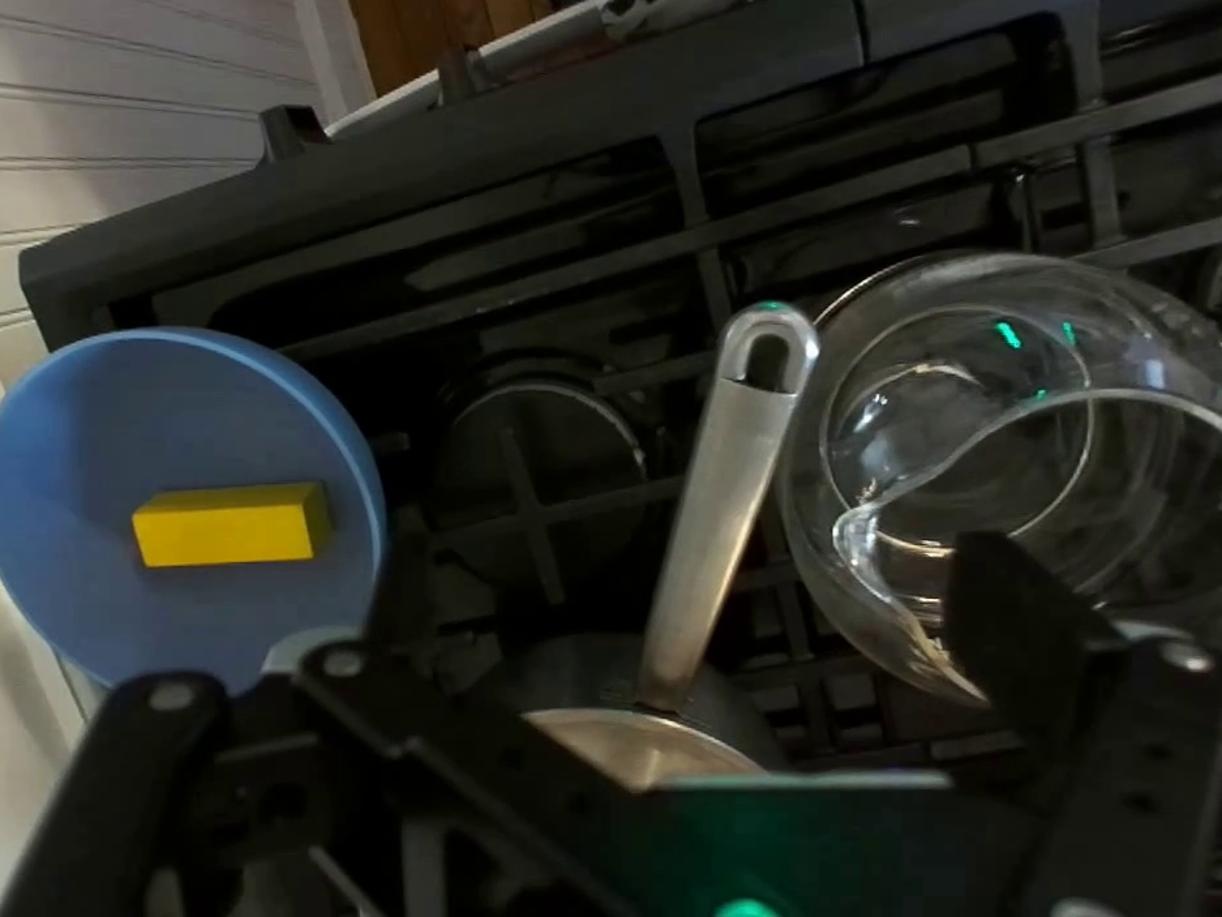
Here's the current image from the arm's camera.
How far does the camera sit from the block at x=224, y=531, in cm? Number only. 42.4
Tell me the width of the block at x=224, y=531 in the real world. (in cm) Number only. 3.4
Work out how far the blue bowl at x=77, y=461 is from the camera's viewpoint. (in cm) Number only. 42.9
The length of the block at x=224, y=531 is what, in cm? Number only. 8.8
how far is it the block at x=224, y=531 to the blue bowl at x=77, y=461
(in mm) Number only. 74
